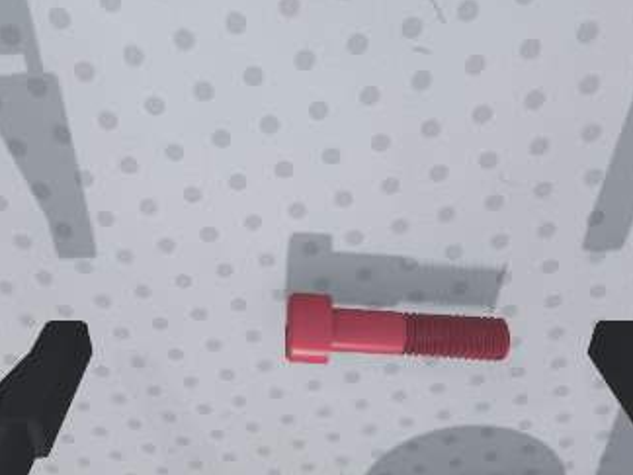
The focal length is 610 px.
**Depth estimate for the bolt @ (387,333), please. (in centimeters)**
13.3

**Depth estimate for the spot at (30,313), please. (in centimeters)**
14.1

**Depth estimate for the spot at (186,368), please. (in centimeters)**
15.2

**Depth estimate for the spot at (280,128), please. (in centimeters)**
12.0

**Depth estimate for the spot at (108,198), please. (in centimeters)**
12.6

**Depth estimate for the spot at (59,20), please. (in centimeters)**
10.7

